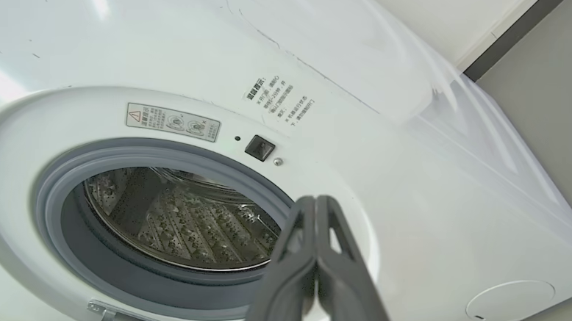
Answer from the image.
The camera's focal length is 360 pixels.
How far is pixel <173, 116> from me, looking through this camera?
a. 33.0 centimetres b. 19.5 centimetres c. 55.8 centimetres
a. 33.0 centimetres
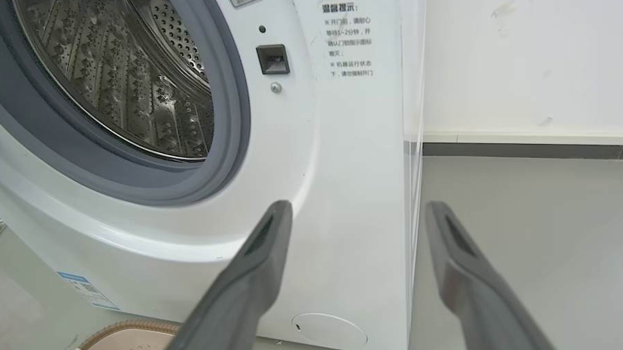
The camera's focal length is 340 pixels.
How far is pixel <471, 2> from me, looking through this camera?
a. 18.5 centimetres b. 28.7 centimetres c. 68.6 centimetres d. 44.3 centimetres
c. 68.6 centimetres
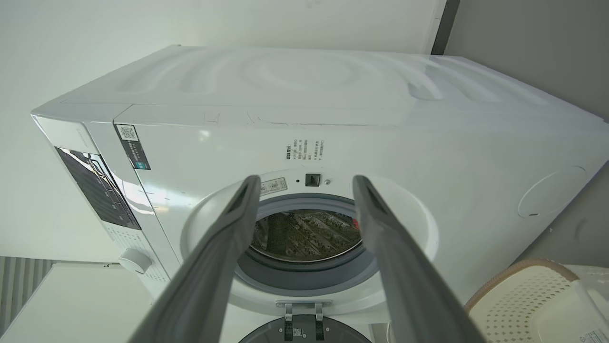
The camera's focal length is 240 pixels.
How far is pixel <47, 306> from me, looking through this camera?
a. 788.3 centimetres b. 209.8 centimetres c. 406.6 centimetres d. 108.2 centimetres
d. 108.2 centimetres
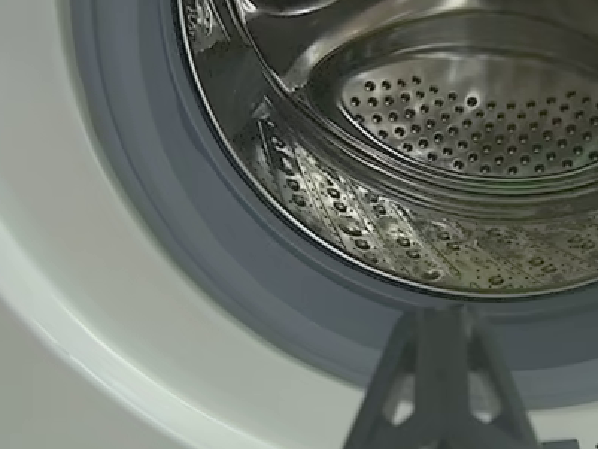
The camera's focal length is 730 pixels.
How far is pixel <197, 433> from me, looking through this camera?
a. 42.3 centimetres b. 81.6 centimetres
a. 42.3 centimetres
